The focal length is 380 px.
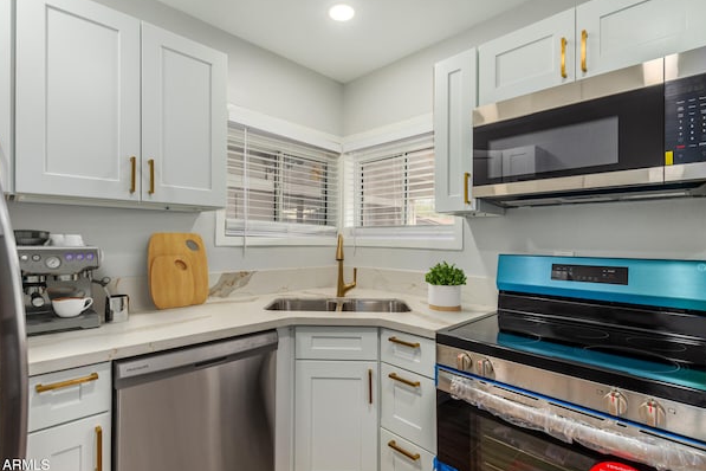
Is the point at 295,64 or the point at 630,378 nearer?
the point at 630,378

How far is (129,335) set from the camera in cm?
144

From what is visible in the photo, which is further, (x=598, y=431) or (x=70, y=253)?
(x=70, y=253)

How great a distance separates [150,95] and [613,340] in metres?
2.13

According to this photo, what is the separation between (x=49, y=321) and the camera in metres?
1.42

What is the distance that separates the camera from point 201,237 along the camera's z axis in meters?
2.18

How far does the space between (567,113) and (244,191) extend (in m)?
1.80

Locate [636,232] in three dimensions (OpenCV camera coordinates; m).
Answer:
(1.23, -0.01, 1.69)

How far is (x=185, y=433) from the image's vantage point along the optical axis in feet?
4.75

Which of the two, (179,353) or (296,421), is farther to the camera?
(296,421)

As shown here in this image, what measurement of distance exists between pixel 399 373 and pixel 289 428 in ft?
1.99

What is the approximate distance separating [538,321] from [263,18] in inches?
84.3

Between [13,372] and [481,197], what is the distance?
1698 mm

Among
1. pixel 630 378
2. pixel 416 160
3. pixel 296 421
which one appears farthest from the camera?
pixel 416 160

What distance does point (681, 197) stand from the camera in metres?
1.55

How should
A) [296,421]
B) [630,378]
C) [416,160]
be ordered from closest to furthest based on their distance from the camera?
[630,378] → [296,421] → [416,160]

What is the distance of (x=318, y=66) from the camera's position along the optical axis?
275 cm

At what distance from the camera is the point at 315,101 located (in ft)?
9.28

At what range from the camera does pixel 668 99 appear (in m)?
1.29

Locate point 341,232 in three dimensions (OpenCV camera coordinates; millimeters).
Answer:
(-95, -23, 3001)

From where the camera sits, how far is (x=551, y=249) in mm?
1926

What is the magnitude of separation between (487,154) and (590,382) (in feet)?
3.26

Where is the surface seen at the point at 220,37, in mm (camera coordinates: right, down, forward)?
(-801, -1195, 2292)
